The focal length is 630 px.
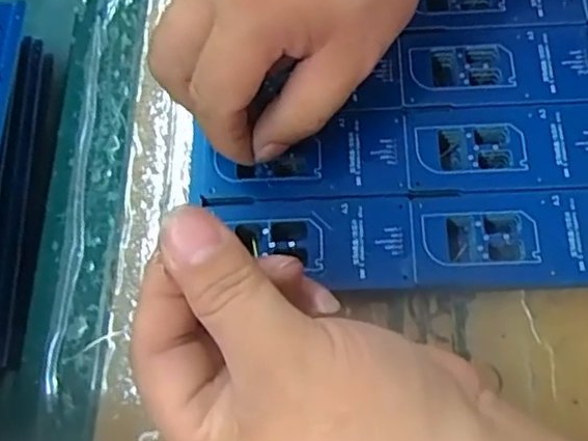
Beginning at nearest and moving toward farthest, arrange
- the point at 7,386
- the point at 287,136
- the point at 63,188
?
1. the point at 287,136
2. the point at 7,386
3. the point at 63,188

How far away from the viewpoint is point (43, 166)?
1.057ft

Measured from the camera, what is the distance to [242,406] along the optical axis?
185 mm

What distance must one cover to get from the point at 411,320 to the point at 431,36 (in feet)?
0.436

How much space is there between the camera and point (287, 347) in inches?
7.03

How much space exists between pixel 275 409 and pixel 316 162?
130mm

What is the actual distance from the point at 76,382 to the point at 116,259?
5.6cm

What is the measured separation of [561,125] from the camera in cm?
27.3

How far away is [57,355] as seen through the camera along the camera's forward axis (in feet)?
0.948

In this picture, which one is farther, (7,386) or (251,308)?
(7,386)

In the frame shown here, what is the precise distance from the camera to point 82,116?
1.074ft

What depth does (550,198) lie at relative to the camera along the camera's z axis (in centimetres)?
26.5

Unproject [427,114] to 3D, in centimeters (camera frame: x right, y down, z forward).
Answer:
(6.1, -4.8, 28.3)

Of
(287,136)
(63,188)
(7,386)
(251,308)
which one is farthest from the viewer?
(63,188)

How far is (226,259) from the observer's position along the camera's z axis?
0.631 ft

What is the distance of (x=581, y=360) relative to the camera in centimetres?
26.3

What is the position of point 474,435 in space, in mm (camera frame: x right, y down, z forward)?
(51, 61, 179)

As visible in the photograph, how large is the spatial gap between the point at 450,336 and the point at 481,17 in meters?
0.152

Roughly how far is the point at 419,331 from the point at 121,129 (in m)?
0.175

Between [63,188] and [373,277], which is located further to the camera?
[63,188]

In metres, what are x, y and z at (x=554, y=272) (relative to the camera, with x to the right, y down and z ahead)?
(0.108, 0.021, 0.256)

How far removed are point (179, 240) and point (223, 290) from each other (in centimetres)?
2.0

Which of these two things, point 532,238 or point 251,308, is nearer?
point 251,308
